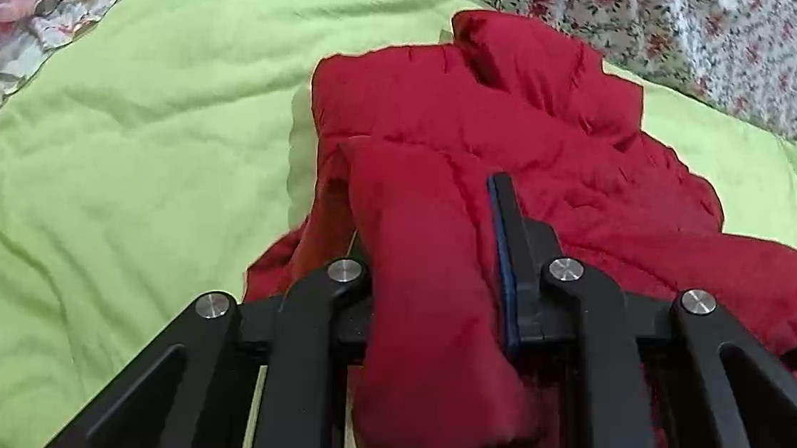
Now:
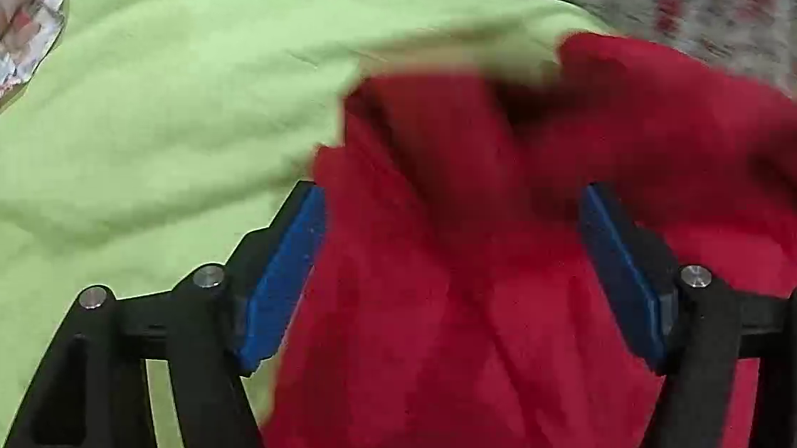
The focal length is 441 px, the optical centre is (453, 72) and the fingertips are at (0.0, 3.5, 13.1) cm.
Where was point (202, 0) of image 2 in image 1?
out of view
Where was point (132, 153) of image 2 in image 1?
[184, 62]
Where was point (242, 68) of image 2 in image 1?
[257, 16]
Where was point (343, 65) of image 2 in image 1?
[321, 19]
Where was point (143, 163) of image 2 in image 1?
[192, 68]
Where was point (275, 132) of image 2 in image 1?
[280, 55]
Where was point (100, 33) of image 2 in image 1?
out of view
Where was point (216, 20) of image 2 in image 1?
out of view
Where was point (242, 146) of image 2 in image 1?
[260, 62]
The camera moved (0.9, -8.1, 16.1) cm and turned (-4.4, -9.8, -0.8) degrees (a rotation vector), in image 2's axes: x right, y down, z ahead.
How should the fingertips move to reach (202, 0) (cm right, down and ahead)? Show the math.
In image 1: out of view, so can't triangulate
Estimated depth ~ 25.2 cm
Right of the camera ~ -16.4 cm
Down from the camera ~ -4.7 cm
Offset = (right, down, depth) - fingertips = (-16.4, -4.7, 25.2) - (0.0, 3.5, 13.1) = (-16.4, -8.2, 12.1) cm
Between the fingers? no
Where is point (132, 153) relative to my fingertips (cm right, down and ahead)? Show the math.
In image 1: (184, 62)
Lens distortion: too large to triangulate
Estimated depth ~ 19.0 cm
Right of the camera ~ -17.4 cm
Down from the camera ~ 4.4 cm
Offset = (right, down, depth) - fingertips = (-17.4, 4.4, 19.0) - (0.0, 3.5, 13.1) = (-17.4, 0.9, 5.9) cm
Between the fingers? no
